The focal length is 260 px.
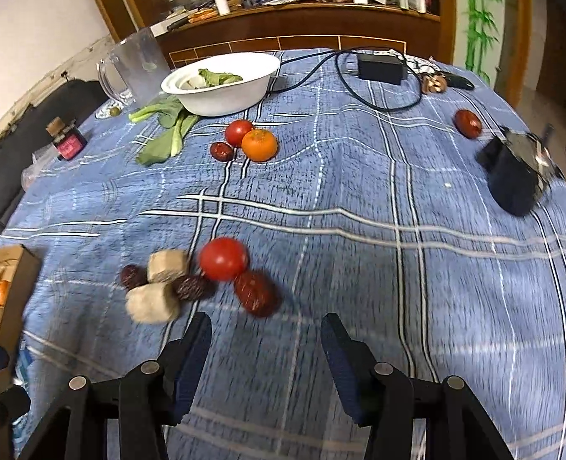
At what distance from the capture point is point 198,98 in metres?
0.255

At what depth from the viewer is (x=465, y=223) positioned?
0.544 feet

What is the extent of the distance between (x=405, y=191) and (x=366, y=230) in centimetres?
5.6

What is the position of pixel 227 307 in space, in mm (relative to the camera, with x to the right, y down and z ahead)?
(-36, 50, 158)

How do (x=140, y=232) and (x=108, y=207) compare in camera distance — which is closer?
(x=140, y=232)

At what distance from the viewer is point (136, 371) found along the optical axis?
0.207 feet

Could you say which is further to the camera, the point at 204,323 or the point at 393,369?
the point at 204,323

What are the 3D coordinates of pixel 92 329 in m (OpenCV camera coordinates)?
(-0.157, 0.080, 0.157)

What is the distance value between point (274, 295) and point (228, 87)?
0.216 metres

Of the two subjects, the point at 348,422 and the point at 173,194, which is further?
the point at 173,194

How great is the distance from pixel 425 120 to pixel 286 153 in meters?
0.172

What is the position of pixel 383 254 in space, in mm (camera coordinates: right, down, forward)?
(68, 16, 163)

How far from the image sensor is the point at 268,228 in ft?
0.618

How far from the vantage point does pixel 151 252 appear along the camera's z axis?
192 mm

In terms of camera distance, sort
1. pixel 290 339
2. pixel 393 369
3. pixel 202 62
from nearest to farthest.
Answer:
pixel 393 369
pixel 290 339
pixel 202 62

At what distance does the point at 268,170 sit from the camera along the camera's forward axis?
224 mm

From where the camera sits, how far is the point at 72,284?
0.185 m

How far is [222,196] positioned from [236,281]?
7.4cm

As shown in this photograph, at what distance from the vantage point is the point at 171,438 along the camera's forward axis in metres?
0.108

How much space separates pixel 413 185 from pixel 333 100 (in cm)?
16.2

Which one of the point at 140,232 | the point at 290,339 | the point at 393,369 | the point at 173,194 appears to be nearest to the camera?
the point at 393,369

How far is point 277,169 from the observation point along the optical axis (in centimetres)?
22.2

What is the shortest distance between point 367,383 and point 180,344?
67 mm
